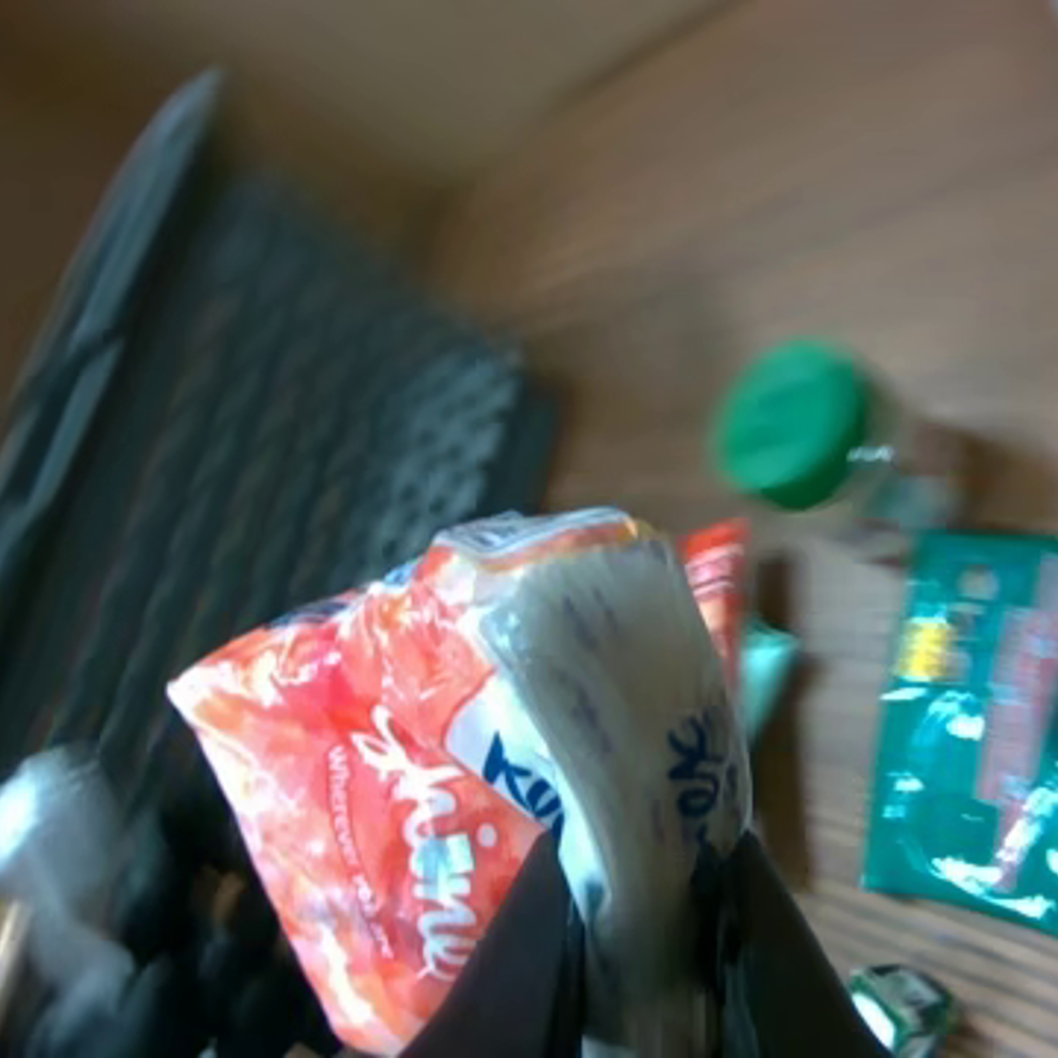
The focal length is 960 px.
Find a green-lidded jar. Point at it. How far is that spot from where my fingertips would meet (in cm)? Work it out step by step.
Where the fingertips would meet: at (653, 876), depth ≈ 9.5 cm
Green-lidded jar: at (824, 451), depth ≈ 34.3 cm
Ahead = object depth - fingertip depth = 34.3 - 9.5 = 24.8 cm
Right of the fingertips ≈ 6.1 cm
Down from the fingertips ≈ -6.2 cm
Straight-line distance = √(ahead² + right² + down²) = √(24.8² + 6.1² + (-6.2)²) = 26.3 cm
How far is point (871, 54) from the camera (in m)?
0.545
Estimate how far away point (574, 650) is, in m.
0.083
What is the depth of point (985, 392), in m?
0.402
